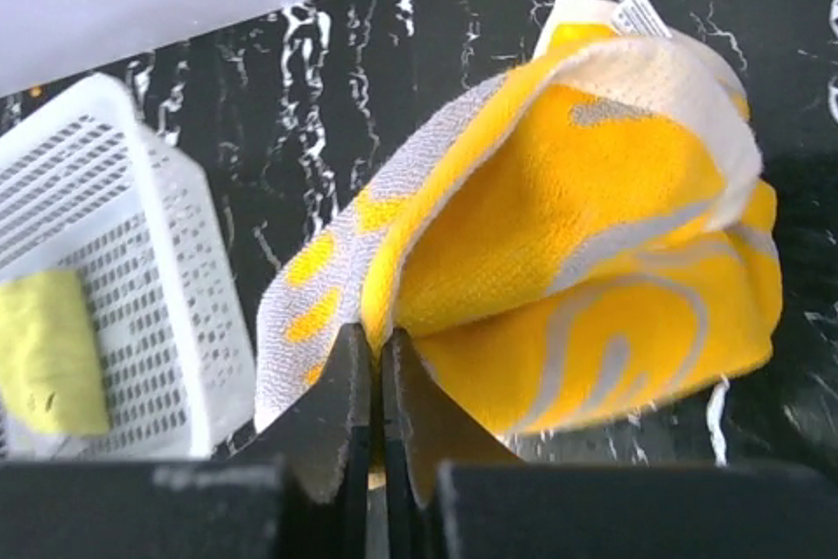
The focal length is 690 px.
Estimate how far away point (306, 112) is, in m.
0.476
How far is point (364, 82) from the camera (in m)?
0.456
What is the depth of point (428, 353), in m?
0.149
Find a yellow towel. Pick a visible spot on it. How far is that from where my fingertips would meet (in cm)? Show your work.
Where the fingertips would meet: at (377, 341), depth: about 14.9 cm
Yellow towel: at (39, 336), depth: about 50.2 cm
Ahead = object depth - fingertip depth = 50.2 - 14.9 = 35.3 cm
Right of the fingertips: about -25.4 cm
Down from the fingertips: about 4.3 cm
Straight-line distance = sqrt(ahead^2 + right^2 + down^2) = sqrt(35.3^2 + (-25.4)^2 + 4.3^2) = 43.7 cm
